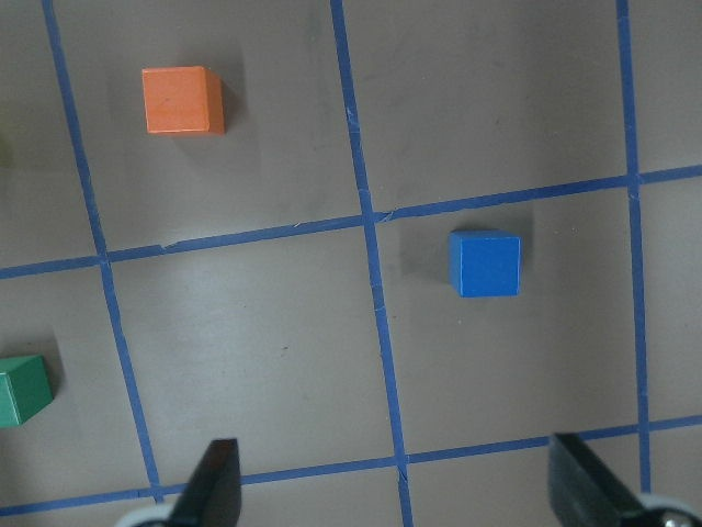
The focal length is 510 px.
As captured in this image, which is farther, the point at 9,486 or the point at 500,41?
the point at 9,486

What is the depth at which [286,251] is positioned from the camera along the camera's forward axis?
1.526 ft

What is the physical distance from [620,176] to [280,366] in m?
0.353

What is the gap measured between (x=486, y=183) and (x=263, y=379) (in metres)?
0.274

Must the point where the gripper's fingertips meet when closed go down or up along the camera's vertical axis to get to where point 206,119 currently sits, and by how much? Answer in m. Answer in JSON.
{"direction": "up", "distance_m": 0.170}

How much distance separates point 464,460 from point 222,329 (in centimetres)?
26.7

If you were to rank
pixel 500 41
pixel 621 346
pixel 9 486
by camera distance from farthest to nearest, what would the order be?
pixel 9 486, pixel 621 346, pixel 500 41

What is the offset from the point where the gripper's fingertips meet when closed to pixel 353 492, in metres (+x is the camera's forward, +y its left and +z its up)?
(0.346, 0.011, -0.169)

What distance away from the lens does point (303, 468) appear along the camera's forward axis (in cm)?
50.2

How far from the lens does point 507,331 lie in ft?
1.561

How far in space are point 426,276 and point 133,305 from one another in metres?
0.273

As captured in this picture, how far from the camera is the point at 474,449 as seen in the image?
1.630 feet

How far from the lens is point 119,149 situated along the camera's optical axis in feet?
1.480

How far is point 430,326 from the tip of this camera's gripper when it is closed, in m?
0.321

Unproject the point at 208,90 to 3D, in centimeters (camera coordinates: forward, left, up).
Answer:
(40.5, 11.5, 13.7)

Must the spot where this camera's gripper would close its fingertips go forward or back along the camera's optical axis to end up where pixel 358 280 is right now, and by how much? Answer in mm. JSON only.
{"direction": "forward", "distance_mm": 309}

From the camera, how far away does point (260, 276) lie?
0.469 m

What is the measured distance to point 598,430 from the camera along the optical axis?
1.616 feet

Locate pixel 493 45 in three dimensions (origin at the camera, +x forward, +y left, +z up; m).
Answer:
(0.432, -0.118, 0.185)

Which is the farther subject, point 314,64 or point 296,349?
point 296,349

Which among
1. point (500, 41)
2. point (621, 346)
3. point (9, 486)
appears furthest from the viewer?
point (9, 486)

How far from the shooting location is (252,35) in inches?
17.03

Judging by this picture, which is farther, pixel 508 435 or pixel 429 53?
pixel 508 435

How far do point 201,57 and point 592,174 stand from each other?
1.166ft

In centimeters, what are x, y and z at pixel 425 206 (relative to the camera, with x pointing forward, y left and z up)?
(45.7, -6.4, 5.1)

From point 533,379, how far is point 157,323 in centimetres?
35.8

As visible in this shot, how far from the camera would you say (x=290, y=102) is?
442mm
